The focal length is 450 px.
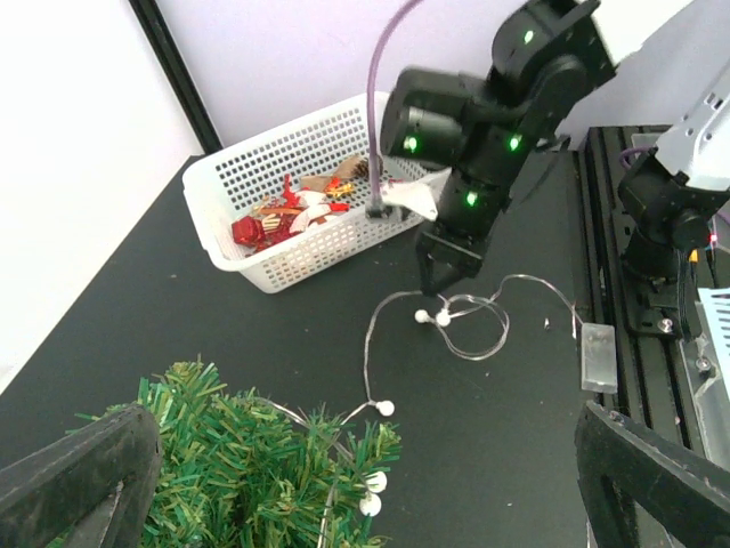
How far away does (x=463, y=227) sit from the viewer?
16.18 inches

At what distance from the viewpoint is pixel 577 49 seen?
0.988 feet

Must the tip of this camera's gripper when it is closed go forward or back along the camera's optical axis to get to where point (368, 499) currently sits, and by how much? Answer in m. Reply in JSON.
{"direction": "forward", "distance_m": 0.216}

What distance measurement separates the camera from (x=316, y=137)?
2.383ft

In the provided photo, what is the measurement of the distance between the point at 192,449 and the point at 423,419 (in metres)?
0.29

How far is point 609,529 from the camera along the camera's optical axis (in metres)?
0.08

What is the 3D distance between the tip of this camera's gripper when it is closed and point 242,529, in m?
0.18

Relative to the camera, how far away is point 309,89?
814 millimetres

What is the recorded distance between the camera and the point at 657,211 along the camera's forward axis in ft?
1.42

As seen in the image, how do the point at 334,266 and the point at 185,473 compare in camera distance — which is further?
the point at 334,266

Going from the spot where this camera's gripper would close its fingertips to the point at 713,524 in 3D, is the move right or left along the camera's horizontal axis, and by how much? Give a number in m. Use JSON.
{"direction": "right", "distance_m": 0.045}

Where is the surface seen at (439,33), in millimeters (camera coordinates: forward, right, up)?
(695, 114, 380)

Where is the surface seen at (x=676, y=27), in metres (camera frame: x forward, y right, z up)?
(0.616, 0.432, 0.346)

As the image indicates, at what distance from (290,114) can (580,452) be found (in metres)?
0.87

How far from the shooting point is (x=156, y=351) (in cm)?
58.1

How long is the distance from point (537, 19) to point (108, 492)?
0.37 m

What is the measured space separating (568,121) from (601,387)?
0.48 metres

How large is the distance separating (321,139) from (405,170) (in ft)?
0.48

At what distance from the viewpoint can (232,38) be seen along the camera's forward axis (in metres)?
0.77

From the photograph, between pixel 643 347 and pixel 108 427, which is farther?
pixel 643 347

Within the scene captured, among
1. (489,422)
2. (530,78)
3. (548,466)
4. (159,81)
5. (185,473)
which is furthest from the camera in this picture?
(159,81)

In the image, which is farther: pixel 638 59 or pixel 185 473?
pixel 638 59

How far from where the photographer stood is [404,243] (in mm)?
635

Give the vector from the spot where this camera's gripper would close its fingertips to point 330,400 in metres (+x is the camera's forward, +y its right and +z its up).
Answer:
(0.400, -0.041, -0.103)

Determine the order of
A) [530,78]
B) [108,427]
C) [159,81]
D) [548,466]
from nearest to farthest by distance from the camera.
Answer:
[108,427] → [530,78] → [548,466] → [159,81]

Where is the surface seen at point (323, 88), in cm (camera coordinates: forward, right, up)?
(80.8, -7.9, 34.1)

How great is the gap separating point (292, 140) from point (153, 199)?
298 mm
